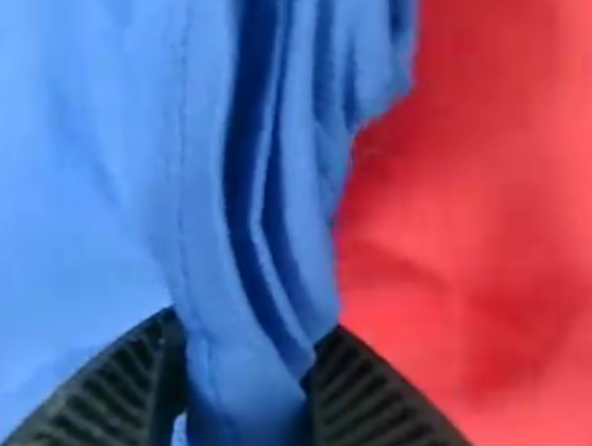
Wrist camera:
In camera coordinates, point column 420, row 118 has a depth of 18.1 cm.
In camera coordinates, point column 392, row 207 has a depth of 18.3 cm.
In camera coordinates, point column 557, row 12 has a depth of 17.4 cm.
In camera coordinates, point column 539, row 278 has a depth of 18.1 cm.
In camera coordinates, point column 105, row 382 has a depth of 10.7 cm.
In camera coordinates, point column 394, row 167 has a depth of 18.3 cm.
